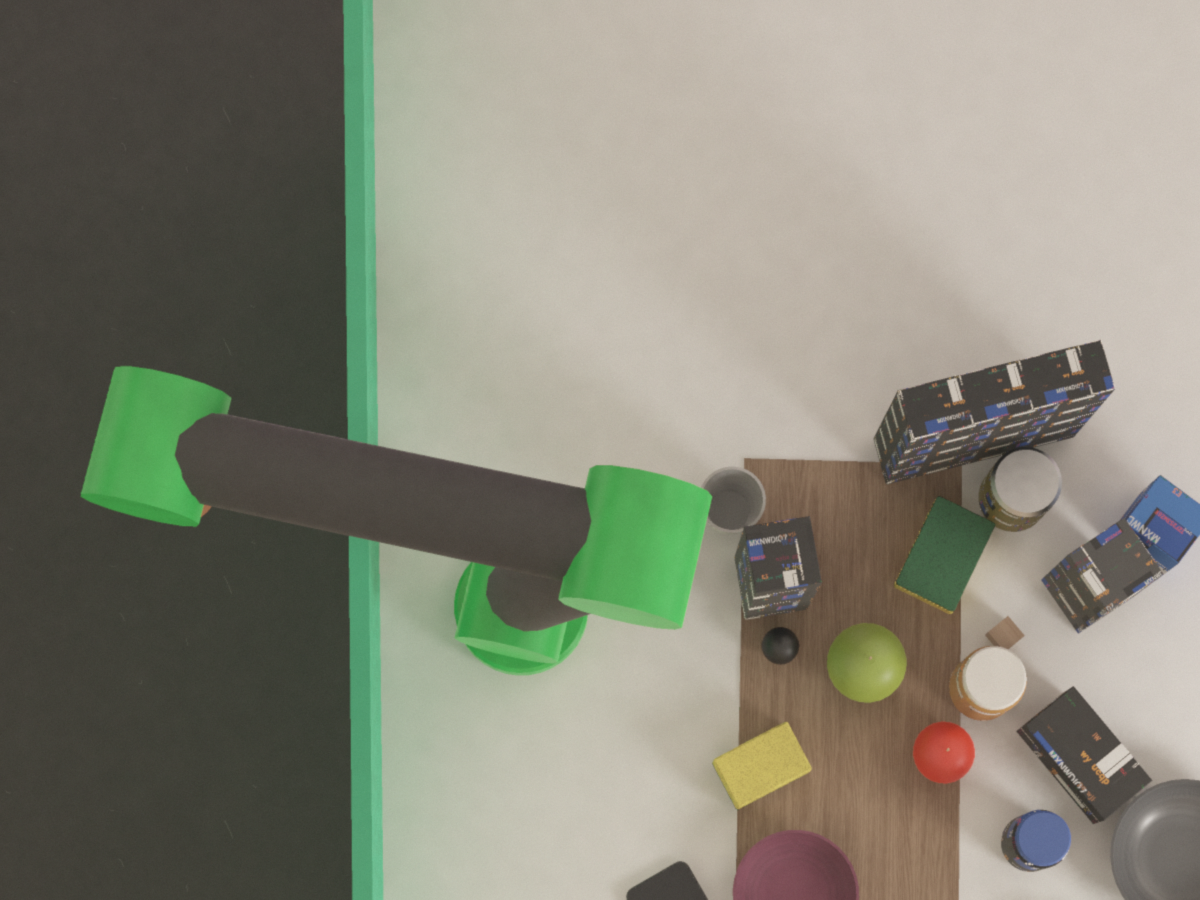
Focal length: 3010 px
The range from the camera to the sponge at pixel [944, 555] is 319 cm.
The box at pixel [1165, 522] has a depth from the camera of 311 cm.
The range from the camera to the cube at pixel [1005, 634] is 318 cm.
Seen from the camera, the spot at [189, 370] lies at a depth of 422 cm.
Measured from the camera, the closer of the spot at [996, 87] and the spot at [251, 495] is the spot at [251, 495].
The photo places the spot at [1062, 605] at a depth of 319 cm.
